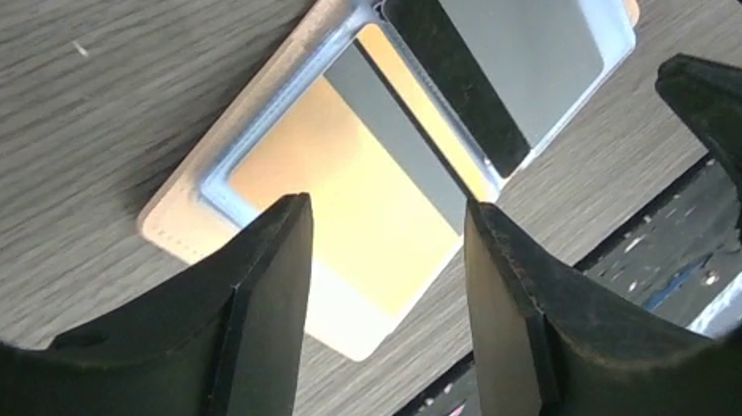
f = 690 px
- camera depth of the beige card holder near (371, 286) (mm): 208
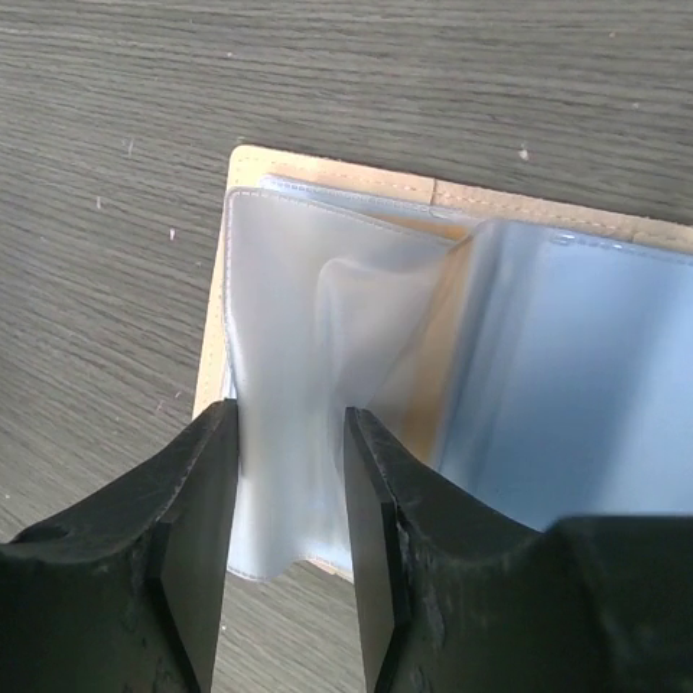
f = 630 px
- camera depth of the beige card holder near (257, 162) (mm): 169
